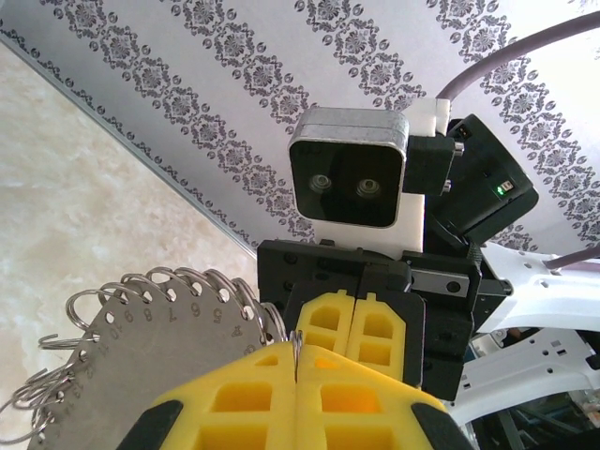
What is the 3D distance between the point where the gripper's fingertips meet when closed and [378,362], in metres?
0.05

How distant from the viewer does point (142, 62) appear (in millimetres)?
571

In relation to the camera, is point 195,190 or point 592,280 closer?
point 592,280

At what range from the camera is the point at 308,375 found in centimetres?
7.4

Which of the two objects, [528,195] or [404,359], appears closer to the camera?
[404,359]

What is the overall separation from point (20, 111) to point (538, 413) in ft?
12.97

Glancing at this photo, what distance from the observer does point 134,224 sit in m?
0.48

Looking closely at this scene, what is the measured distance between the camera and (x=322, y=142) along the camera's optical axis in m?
0.13

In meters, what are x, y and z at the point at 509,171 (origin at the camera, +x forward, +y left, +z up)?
(0.201, -0.119, 0.031)

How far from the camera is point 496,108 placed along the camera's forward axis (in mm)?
567

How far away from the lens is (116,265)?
16.59 inches

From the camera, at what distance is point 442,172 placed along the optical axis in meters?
0.14

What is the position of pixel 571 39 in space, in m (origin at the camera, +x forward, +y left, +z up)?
(0.508, -0.386, 0.262)

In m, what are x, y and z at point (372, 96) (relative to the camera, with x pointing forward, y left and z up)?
(0.571, -0.123, 0.205)

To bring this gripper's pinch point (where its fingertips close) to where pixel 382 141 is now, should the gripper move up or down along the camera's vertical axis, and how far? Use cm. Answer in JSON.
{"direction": "up", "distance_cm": 6.4}

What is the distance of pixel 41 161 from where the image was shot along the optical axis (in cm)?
42.5

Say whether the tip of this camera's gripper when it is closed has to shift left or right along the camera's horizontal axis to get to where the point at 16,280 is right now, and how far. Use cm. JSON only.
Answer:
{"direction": "left", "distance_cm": 25.3}

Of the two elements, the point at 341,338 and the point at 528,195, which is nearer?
the point at 341,338

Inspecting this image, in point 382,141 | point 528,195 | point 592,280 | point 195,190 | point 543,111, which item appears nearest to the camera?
point 382,141

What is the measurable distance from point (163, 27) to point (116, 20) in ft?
0.23

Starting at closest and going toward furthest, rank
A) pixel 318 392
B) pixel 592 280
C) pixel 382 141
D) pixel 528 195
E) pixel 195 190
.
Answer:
pixel 318 392
pixel 382 141
pixel 528 195
pixel 592 280
pixel 195 190

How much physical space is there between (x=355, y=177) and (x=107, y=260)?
367 millimetres

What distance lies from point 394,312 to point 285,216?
565 millimetres

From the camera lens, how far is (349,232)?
0.18 m

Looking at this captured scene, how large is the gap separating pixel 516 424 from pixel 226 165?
12.253ft

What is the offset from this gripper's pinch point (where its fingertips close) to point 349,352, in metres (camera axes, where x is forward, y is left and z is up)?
(0.036, -0.019, -0.010)

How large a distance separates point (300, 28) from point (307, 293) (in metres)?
0.49
